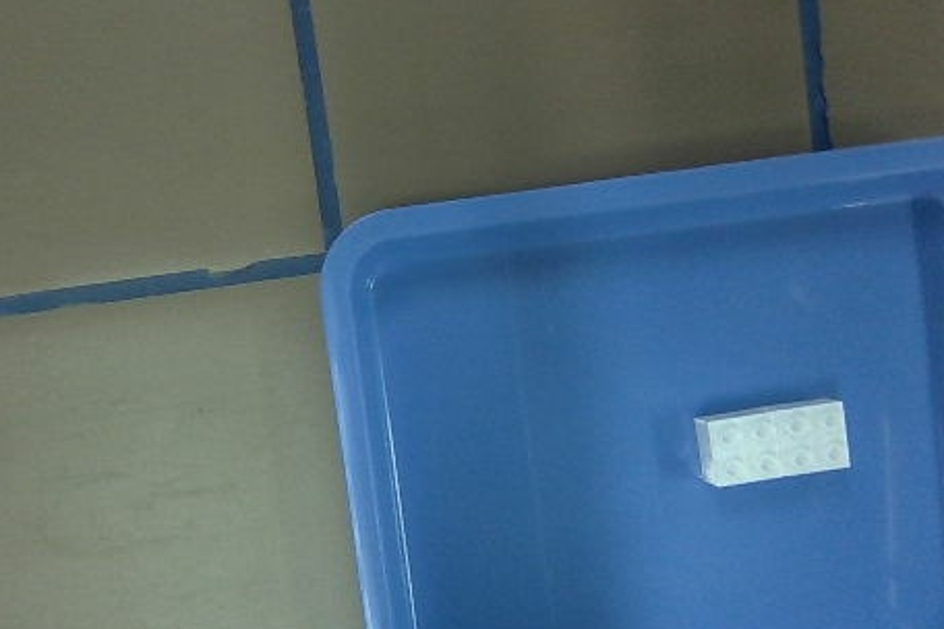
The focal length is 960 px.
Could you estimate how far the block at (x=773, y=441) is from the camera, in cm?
45.4 cm
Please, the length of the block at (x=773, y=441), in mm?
68 mm
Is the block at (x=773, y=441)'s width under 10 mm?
no
